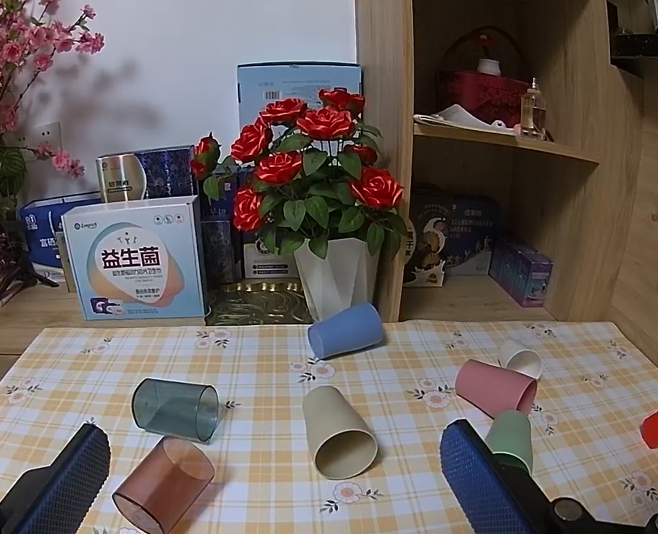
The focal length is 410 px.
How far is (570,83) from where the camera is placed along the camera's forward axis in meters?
0.719

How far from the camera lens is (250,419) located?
1.643 ft

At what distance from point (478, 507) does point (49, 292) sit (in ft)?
3.621

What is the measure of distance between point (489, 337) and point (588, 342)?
0.237m

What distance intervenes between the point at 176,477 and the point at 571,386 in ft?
1.980

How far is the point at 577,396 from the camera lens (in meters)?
0.554

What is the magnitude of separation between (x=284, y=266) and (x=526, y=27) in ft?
2.915

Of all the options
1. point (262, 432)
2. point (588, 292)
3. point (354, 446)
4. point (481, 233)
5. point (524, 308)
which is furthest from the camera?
point (481, 233)

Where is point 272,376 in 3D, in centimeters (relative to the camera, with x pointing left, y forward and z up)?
(8.3, 59.2, -16.2)

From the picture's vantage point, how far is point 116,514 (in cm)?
33.2

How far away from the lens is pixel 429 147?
991 mm

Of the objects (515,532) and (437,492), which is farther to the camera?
(437,492)

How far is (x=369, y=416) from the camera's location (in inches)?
20.34

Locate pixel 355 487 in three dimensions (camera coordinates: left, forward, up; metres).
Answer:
(-0.035, 0.404, -0.239)

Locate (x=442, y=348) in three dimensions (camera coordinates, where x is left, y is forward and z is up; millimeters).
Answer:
(-199, 685, -136)

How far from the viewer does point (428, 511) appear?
0.373 m

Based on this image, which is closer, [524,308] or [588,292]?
[588,292]

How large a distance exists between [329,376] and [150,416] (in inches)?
10.54

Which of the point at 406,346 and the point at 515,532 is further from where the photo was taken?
the point at 406,346

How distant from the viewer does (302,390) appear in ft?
1.846

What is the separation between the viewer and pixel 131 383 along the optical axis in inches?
21.58

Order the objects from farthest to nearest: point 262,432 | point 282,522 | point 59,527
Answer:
point 262,432
point 282,522
point 59,527

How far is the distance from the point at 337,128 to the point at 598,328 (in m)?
0.698
